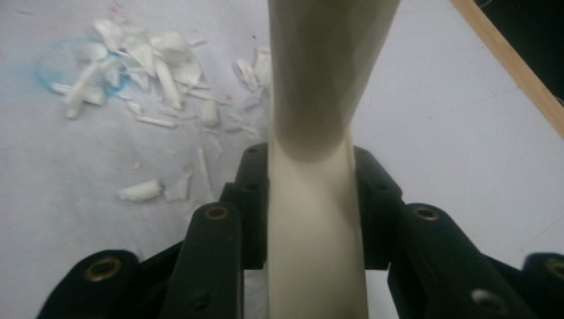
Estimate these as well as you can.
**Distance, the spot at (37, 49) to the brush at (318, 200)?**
0.188 metres

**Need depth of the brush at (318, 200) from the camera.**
0.088 metres

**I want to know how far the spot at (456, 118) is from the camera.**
0.256 metres

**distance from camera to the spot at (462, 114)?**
0.261 metres

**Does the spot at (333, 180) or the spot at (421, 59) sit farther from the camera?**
the spot at (421, 59)

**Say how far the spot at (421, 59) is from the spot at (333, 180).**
0.243 metres

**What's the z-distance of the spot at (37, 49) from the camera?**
0.166 metres

